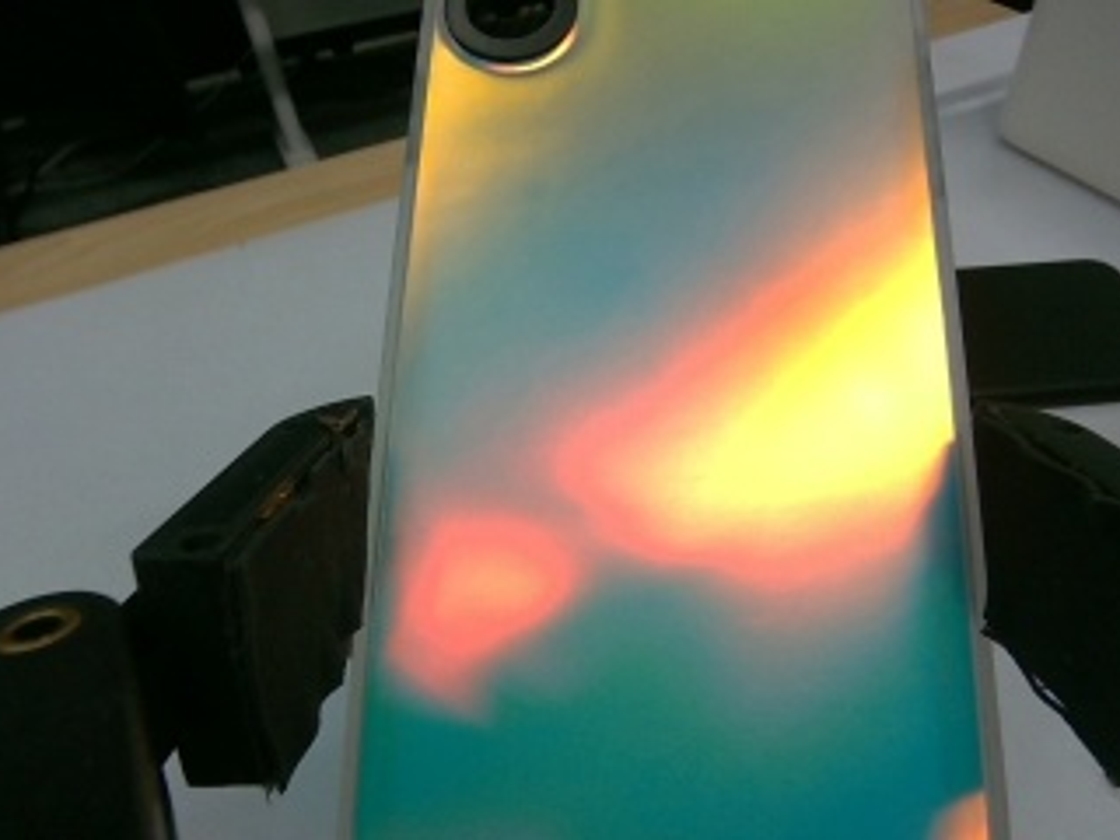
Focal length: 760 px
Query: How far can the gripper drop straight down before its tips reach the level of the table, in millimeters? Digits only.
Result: 119
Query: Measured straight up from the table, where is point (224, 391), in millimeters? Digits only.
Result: 0
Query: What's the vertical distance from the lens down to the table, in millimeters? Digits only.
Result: 208
